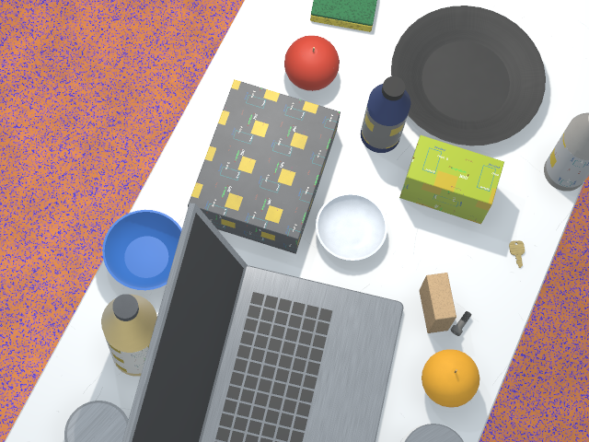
**Question:** Work out how far pixel 391,148 is from the camera's viewpoint.
**Answer:** approx. 1.79 m

**Question:** Work out how far pixel 511,394 is from the camera's viewpoint.
**Answer:** approx. 2.39 m

**Question:** Work out how far the box at 452,180 is from the camera's viewpoint.
**Answer:** approx. 1.70 m

**Question:** Work out how far the bottle at 386,115 is from the camera's viewpoint.
**Answer:** approx. 1.69 m

**Question:** Work out how far pixel 583,140 is from the camera's viewpoint.
**Answer:** approx. 1.65 m

**Question:** Work out how far the bowl at 351,226 is from the camera's viewpoint.
**Answer:** approx. 1.75 m

**Question:** nearer the camera? pixel 263,413 or pixel 116,190
**Answer:** pixel 263,413

